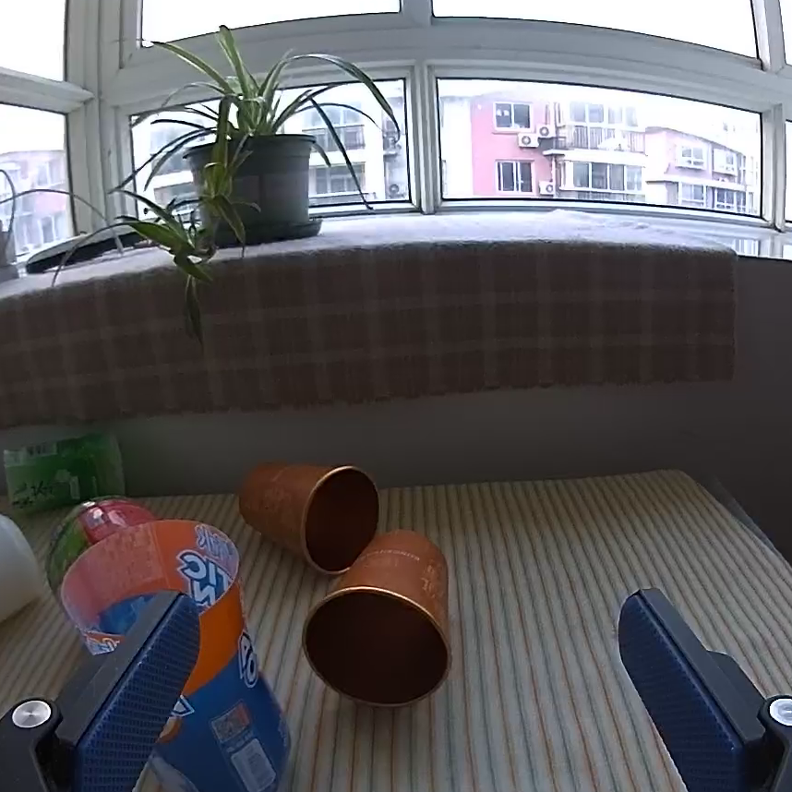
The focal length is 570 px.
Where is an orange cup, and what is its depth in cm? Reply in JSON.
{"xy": [376, 642], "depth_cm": 28.0}
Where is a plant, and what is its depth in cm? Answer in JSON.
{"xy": [222, 129], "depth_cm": 40.8}
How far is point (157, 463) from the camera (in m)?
0.492
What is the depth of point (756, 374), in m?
0.485
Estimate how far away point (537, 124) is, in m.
1.075
